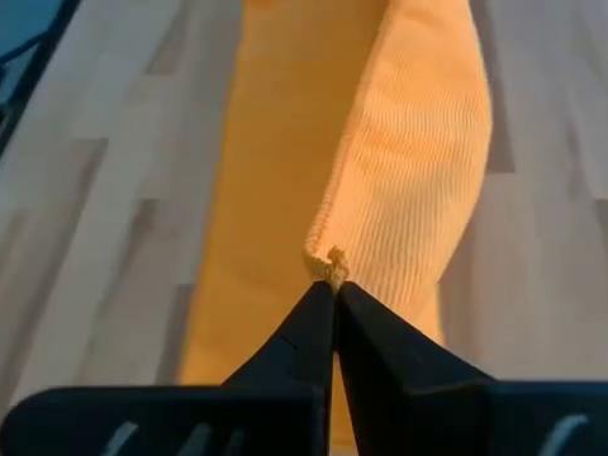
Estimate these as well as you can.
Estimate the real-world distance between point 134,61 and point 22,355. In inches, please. 10.2 in
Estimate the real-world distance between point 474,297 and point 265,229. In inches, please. 5.4 in
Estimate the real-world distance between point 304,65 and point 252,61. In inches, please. 1.8 in
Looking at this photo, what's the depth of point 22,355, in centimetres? 25.6 cm
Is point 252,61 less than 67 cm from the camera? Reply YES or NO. YES
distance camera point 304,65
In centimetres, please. 33.9 cm
